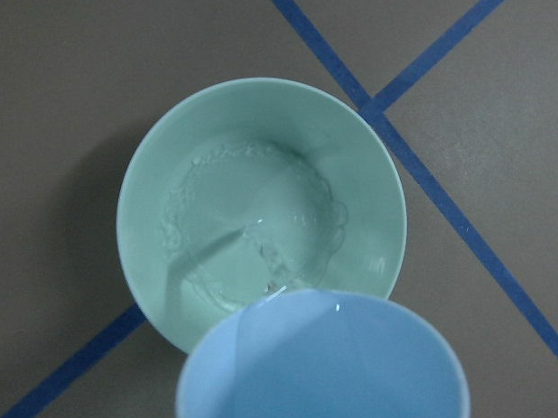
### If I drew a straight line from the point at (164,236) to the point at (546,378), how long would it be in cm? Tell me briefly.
23.8 cm

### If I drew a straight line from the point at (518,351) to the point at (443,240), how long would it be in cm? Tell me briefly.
8.3 cm

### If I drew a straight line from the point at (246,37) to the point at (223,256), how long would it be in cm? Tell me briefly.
11.1 cm

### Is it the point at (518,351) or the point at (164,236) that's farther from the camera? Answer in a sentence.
The point at (518,351) is deeper.

